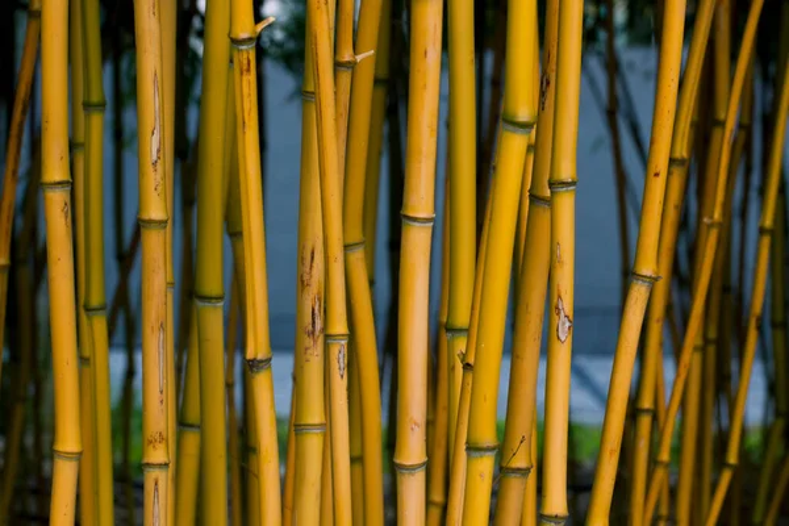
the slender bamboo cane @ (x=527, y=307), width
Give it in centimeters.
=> It measures about 2.4 cm.
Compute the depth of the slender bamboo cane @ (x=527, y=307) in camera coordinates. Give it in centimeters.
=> Approximately 150.2 cm.
